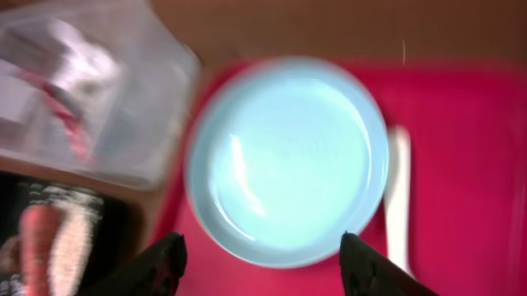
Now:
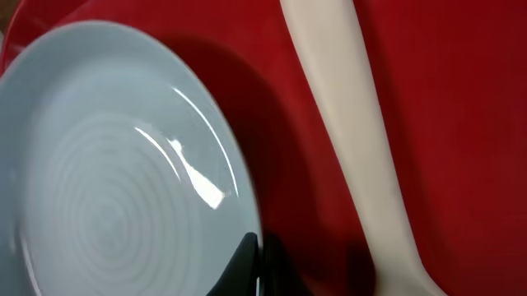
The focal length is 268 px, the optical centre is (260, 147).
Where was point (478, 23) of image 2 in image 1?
[461, 184]
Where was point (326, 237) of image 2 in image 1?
[370, 245]
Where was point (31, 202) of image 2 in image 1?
[194, 169]
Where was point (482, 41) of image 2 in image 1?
[460, 191]
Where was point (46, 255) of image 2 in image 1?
[192, 202]
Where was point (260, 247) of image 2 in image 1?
on the gripper
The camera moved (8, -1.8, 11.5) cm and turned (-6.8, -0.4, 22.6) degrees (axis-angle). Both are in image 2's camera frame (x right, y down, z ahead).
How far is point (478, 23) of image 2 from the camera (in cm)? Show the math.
In image 1: (461, 184)
Lens distortion: small
Corrected for the turn = (461, 184) rotated by (6.8, 0.4, -22.6) degrees = (458, 72)
Parallax in y = 72 - 23 = 49 px
Pixels from centre = 72 - 147 = -75 px
Depth = (focal length * move down - pixels from centre * move ahead) / parallax = (268 * (-1.8) - (-75) * 11.5) / 49 = (-482.4 - (-862.5)) / 49 = 380.1 / 49 = 7.8 cm
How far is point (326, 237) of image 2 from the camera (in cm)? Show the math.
In image 1: (370, 245)
Lens distortion: small
Corrected for the turn = (370, 245) rotated by (6.8, 0.4, -22.6) degrees = (392, 163)
Parallax in y = 163 - 237 = -74 px
Pixels from centre = 163 - 147 = 16 px
Depth = (focal length * move down - pixels from centre * move ahead) / parallax = (268 * (-1.8) - 16 * 11.5) / (-74) = (-482.4 - 184) / (-74) = -666.4 / (-74) = 9.0 cm
